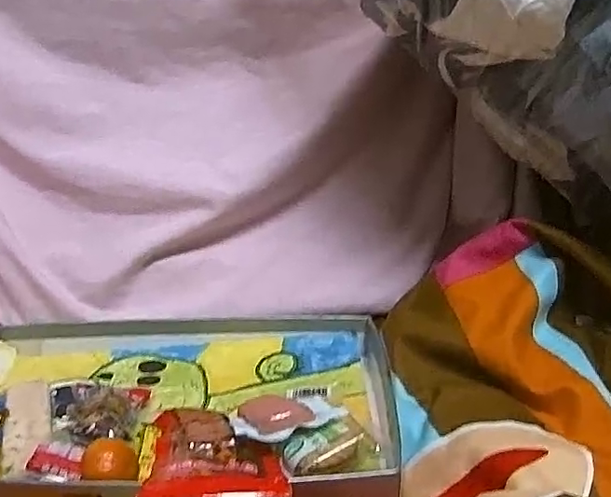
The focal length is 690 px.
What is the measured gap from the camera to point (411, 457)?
1.372 feet

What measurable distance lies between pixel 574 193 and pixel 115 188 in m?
0.401

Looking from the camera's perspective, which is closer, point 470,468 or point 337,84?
point 470,468

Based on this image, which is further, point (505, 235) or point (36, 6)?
point (36, 6)

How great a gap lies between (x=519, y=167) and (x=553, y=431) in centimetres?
33.5

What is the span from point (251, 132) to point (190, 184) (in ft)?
0.258

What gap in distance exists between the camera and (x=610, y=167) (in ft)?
1.512

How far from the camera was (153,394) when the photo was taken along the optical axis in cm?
53.5

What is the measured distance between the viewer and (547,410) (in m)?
0.429

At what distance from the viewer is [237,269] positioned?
63.9 centimetres

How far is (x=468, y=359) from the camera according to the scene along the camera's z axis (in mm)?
465

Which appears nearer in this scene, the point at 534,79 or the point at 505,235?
the point at 534,79

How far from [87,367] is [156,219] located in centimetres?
14.9

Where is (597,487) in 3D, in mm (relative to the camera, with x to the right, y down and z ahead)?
(168, 124, 351)

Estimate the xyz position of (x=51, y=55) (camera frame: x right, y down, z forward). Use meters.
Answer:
(-0.238, -0.196, 0.634)

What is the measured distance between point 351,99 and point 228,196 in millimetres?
155

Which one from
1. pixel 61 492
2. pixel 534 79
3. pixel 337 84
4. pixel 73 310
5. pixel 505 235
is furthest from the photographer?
pixel 337 84

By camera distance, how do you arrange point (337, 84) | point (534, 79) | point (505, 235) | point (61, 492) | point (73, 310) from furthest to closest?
point (337, 84), point (73, 310), point (505, 235), point (534, 79), point (61, 492)

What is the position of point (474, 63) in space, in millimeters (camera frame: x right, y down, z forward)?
(132, -145, 517)

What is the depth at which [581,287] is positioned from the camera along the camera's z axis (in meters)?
0.500

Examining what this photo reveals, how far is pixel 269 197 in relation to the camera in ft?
2.145

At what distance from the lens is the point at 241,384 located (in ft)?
1.804

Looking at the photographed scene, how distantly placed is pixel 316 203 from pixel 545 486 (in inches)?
15.45
